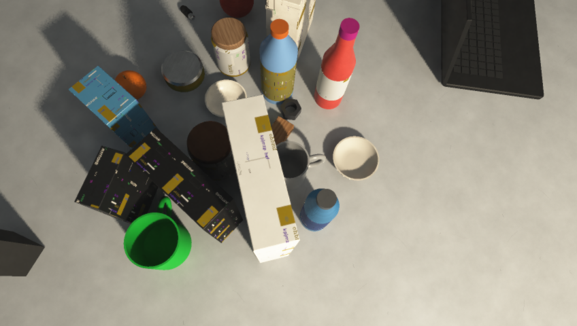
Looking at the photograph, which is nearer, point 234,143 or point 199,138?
point 234,143

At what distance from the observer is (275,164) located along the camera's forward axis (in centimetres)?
43.2

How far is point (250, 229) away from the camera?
40.7 centimetres

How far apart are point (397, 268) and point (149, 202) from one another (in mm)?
482

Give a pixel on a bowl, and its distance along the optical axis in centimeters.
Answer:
(356, 158), 73.9 centimeters

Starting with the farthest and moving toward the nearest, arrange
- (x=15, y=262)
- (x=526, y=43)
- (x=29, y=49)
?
(x=526, y=43) → (x=29, y=49) → (x=15, y=262)

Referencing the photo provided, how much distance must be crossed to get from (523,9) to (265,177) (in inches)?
32.78

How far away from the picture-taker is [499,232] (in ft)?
2.331

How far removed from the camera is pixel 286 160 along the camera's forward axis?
73.1 cm

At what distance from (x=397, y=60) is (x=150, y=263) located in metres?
0.668

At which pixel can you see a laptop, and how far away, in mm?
(491, 47), 829 mm

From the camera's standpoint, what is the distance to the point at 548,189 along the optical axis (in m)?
0.743

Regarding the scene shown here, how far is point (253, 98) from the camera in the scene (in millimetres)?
457

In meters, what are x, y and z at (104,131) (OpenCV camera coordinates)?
(-0.374, -0.064, 0.736)

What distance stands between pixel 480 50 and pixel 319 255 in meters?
0.590

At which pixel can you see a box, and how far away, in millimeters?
(186, 185), 512 millimeters

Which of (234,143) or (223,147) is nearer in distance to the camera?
(234,143)

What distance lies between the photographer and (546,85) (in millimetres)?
819

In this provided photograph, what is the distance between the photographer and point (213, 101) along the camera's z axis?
76.2cm

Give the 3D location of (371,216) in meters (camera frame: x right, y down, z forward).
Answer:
(0.162, 0.104, 0.708)
